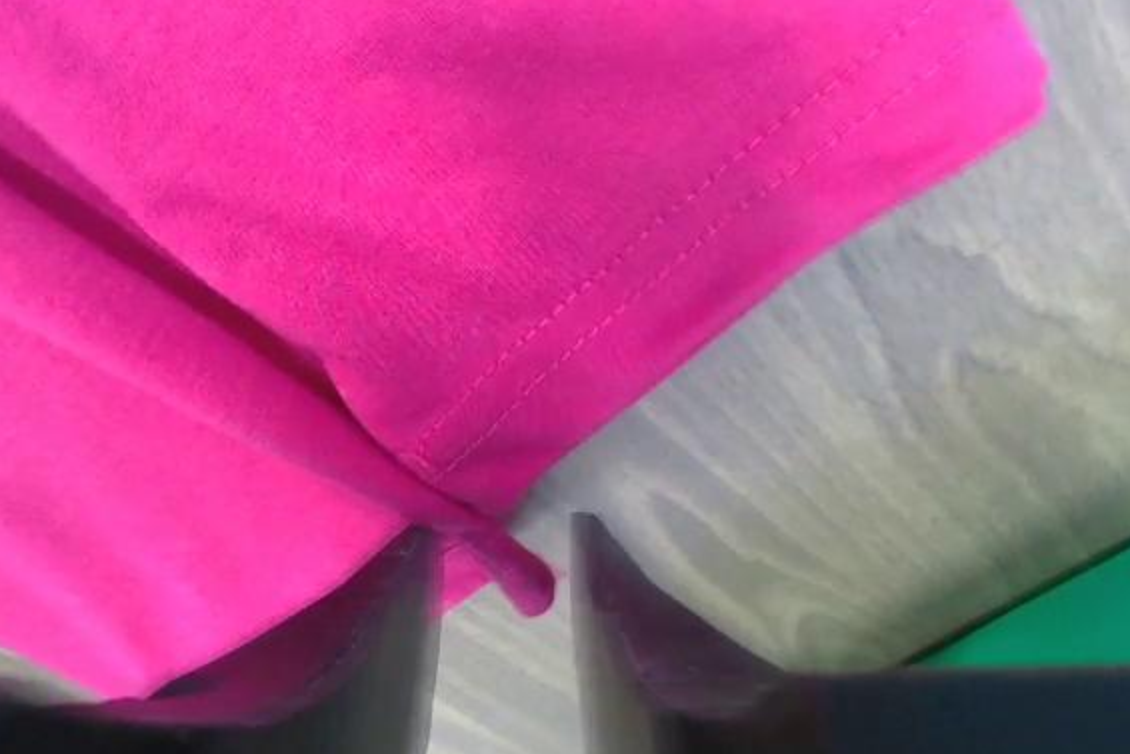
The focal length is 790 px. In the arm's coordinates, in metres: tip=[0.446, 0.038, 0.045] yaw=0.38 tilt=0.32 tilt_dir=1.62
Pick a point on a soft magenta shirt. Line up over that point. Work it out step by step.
Soft magenta shirt: at (285, 243)
Where the gripper would land: (501, 510)
Gap right in the picture ≈ -0.032 m
Gap up in the picture ≈ 0.056 m
Picture right, in the arm's axes = (cos(yaw), sin(yaw)) = (cos(0.38), sin(0.38)) = (0.929, 0.371)
Picture up, in the arm's axes = (-sin(yaw), cos(yaw)) = (-0.371, 0.929)
Move = gap right × picture right + gap up × picture up = -0.032 × (0.929, 0.371) + 0.056 × (-0.371, 0.929) = (-0.051, 0.040) m
Goal = tip + move = (0.446, 0.038) + (-0.051, 0.040) = (0.395, 0.078) m
Length of the move = √((-0.051)² + 0.040²) = 0.065 m
Lined up to begin with (within 0.02 m)? 0.065 ≥ 0.02, so no
